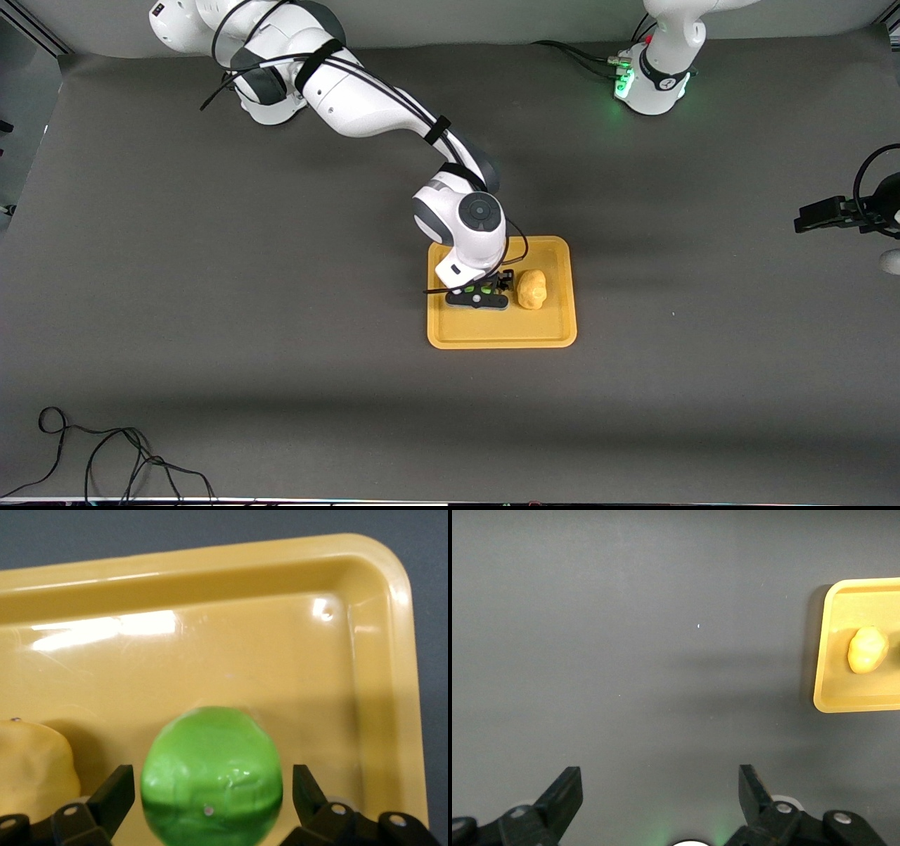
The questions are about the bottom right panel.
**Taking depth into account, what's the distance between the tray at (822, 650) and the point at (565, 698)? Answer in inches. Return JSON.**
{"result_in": 21.2}

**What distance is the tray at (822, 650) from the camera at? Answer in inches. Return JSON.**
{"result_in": 21.0}

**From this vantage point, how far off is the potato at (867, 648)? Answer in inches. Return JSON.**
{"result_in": 19.7}

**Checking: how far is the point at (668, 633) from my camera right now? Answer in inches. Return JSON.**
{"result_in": 21.3}

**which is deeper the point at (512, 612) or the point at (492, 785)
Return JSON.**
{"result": "point at (492, 785)"}

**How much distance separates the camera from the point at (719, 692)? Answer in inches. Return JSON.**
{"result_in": 22.9}

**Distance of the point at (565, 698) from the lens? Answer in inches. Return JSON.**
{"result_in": 22.8}

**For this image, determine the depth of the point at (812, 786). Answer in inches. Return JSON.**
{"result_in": 25.9}

